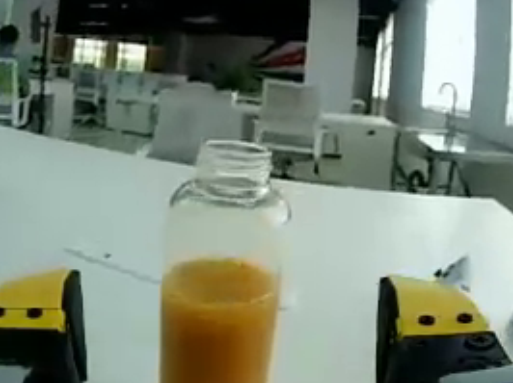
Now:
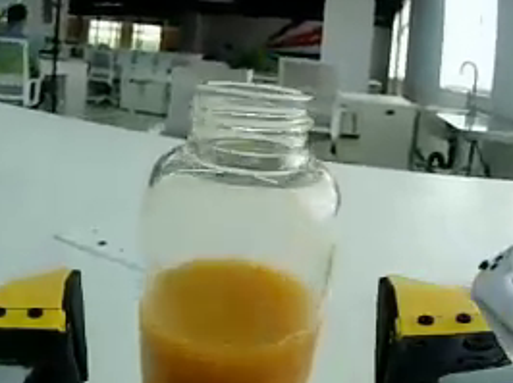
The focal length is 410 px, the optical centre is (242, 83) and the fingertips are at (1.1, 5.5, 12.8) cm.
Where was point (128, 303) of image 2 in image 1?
[136, 312]
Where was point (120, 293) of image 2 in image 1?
[124, 305]
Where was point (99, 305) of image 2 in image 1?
[99, 314]
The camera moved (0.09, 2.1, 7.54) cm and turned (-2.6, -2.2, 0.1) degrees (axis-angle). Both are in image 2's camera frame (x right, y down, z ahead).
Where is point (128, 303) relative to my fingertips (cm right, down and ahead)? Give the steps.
Match in image 1: (136, 312)
Lens distortion: too large to triangulate
Estimated depth ≈ 31.0 cm
Right of the camera ≈ -9.9 cm
Down from the camera ≈ 19.2 cm
From the fingertips = (right, down, depth) - fingertips = (-9.9, 19.2, 31.0) - (1.1, 5.5, 12.8) = (-11.0, 13.7, 18.2) cm
Between the fingers? no
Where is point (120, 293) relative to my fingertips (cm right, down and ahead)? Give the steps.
Match in image 1: (124, 305)
Lens distortion: too large to triangulate
Estimated depth ≈ 32.3 cm
Right of the camera ≈ -11.0 cm
Down from the camera ≈ 19.0 cm
From the fingertips = (right, down, depth) - fingertips = (-11.0, 19.0, 32.3) - (1.1, 5.5, 12.8) = (-12.1, 13.5, 19.5) cm
Between the fingers? no
